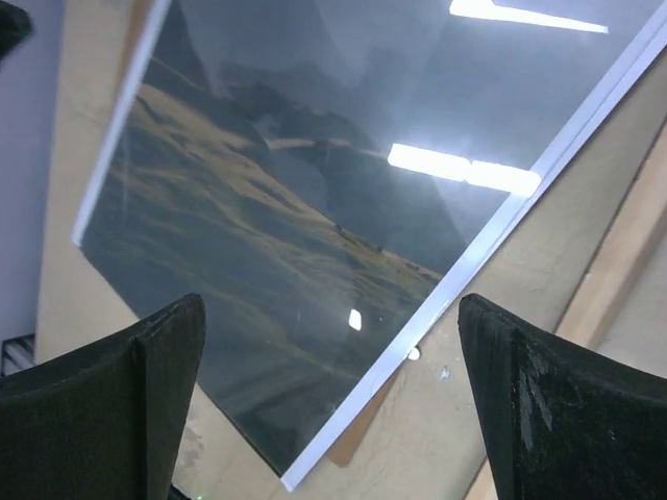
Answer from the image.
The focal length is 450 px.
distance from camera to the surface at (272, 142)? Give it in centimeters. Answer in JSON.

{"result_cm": 29.6}

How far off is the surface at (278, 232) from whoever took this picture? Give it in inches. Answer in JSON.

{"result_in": 12.0}

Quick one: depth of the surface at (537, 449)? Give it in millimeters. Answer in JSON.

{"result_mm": 92}

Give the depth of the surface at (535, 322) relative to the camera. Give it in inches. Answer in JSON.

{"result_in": 9.1}

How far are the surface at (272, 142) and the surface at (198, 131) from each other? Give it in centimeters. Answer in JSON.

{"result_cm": 6.8}

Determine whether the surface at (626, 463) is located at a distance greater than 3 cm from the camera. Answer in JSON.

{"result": true}

